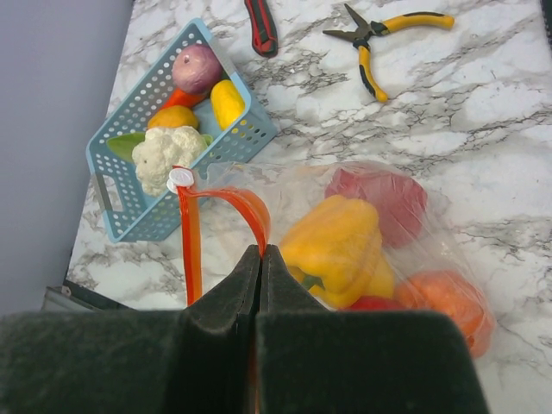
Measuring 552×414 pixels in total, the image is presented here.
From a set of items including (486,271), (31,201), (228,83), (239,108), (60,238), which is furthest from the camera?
(60,238)

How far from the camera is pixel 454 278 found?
28.2 centimetres

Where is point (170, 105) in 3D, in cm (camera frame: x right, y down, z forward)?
(-17.7, -17.0, 55.5)

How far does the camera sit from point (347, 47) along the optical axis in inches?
17.40

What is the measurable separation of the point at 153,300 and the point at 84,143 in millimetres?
426

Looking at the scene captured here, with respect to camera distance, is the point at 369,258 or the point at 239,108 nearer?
the point at 369,258

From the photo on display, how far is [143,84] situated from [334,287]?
1.512 ft

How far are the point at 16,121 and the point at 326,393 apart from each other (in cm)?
81.3

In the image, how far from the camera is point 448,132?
0.357m

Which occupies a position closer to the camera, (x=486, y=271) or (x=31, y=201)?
(x=486, y=271)

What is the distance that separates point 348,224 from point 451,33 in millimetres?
278

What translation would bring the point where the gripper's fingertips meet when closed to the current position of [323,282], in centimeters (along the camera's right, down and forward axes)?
(3.9, 3.4, 9.8)

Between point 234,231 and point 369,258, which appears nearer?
point 369,258

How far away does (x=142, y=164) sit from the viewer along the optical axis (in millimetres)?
477

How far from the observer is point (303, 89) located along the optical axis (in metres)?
0.466

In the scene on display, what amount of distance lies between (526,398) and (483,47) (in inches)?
13.40

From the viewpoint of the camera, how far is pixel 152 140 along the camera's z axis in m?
0.478

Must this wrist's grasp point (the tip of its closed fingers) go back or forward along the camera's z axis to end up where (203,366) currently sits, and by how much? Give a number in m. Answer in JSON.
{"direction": "back", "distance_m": 0.104}

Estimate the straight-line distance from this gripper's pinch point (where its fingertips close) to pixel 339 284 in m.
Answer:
0.113

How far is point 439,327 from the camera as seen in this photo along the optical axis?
0.035 meters

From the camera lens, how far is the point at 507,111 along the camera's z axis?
1.089ft

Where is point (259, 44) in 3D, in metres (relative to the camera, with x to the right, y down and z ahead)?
(-0.028, -0.244, 0.500)

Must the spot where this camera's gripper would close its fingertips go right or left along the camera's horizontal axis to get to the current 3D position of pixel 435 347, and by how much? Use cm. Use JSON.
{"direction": "right", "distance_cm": 2.2}

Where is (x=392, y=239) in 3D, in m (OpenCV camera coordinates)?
(0.108, 0.029, 0.319)

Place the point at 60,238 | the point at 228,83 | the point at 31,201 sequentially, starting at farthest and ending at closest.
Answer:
the point at 60,238 → the point at 31,201 → the point at 228,83

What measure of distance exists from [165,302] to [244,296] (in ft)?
1.591

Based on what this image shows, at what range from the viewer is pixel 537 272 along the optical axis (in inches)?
11.67
